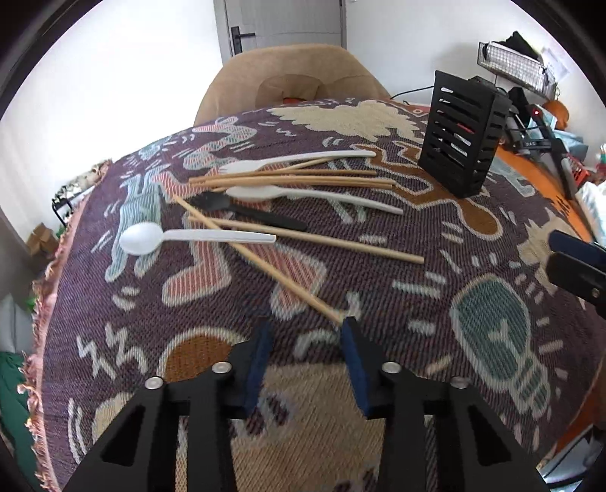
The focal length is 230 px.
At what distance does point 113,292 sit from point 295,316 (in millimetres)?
159

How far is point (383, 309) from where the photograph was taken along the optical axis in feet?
0.433

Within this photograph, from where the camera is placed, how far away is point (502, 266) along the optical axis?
14.3cm

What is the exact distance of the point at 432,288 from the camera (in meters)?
0.138

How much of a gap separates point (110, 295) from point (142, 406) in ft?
0.493

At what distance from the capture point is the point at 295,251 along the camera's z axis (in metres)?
0.164

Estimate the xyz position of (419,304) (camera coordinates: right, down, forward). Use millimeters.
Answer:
(72, 26, 132)

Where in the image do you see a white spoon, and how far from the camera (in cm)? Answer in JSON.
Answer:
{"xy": [182, 237], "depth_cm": 17.5}

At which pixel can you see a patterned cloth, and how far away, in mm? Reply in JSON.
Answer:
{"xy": [303, 404], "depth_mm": 102}

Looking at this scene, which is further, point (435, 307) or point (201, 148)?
point (201, 148)

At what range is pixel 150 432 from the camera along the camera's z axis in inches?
1.64

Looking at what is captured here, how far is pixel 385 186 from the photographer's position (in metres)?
0.206

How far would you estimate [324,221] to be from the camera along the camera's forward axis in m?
0.181

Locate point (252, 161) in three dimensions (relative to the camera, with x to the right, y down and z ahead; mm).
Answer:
(-59, -114, 238)

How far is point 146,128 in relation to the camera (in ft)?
3.308

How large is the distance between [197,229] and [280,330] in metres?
0.119

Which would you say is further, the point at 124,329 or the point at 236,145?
the point at 236,145

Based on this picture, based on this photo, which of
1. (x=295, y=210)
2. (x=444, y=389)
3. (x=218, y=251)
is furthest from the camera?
(x=295, y=210)

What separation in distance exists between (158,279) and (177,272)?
19 millimetres

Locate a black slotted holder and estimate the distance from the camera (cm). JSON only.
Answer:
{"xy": [464, 136], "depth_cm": 15.8}

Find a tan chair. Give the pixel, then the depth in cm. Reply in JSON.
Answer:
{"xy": [292, 83], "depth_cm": 52.8}

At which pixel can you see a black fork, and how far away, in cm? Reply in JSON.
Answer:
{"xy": [246, 212], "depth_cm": 18.8}
